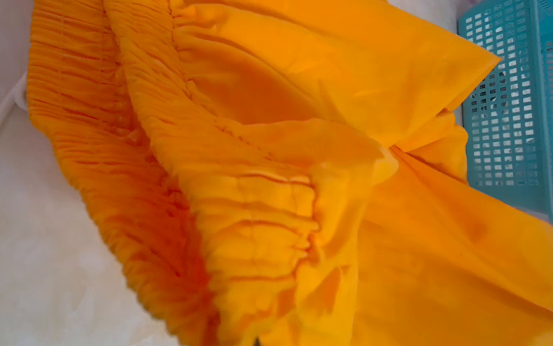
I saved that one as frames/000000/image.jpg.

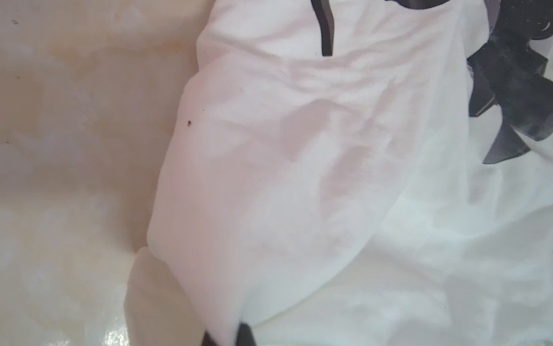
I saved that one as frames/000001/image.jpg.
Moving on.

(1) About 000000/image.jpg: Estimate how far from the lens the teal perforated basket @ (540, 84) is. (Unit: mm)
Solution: About 492 millimetres.
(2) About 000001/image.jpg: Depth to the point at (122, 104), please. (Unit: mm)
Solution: It's 174 millimetres away.
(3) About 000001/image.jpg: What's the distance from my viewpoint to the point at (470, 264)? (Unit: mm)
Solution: The camera is 252 millimetres from the point at (470, 264).
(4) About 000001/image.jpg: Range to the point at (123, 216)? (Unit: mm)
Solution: Close to 178 millimetres.
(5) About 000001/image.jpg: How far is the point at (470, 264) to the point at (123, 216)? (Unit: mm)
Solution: It's about 227 millimetres.
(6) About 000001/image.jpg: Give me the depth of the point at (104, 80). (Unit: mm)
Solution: The depth is 169 millimetres.
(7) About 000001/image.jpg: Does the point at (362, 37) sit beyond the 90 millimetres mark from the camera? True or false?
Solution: true
